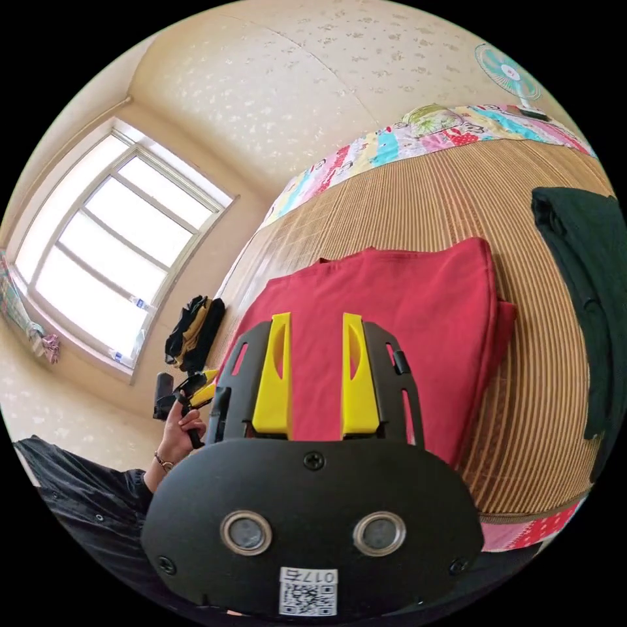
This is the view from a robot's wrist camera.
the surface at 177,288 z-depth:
1576 mm
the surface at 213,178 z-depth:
1621 mm
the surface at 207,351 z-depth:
897 mm
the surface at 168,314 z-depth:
1532 mm
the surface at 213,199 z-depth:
1820 mm
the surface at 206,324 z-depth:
911 mm
